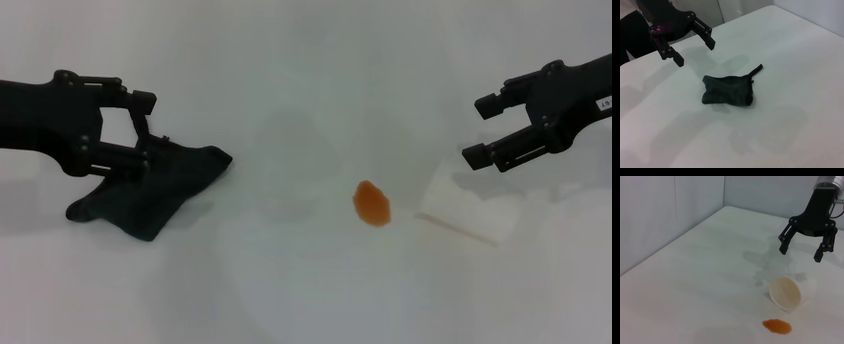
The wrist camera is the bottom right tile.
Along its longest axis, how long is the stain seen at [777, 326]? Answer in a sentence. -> Taking its longest dimension, the stain seen at [777, 326] measures about 5.4 centimetres.
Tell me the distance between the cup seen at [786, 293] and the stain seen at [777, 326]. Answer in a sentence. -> The distance separating the cup seen at [786, 293] and the stain seen at [777, 326] is roughly 7.9 centimetres.
